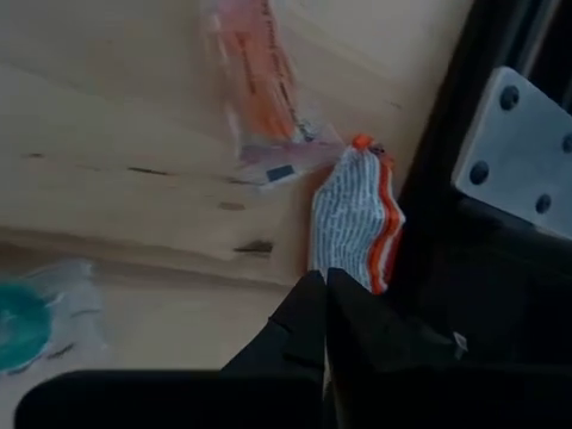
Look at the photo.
> For this photo, is the surface at 28,288 or the surface at 378,253 closer to the camera?
the surface at 28,288
> Give the depth of the surface at 411,41 relative to the camera. (in inches)
5.9 inches
> How far does the surface at 150,341 lie from the point of view of this shot, in inches?
5.2 inches
> depth of the surface at 516,122
(in inches)
6.2 inches
> What's the camera's distance to the surface at 375,222, in inches?
5.6 inches
> What's the spatial distance between the surface at 378,253 and the surface at 375,222, in inches?
0.5 inches
> Camera-to-surface at 44,378 range, in inches?
4.6 inches
> Based on this photo, what's the distance between the surface at 516,122 and the surface at 411,41, in inches?
2.1 inches
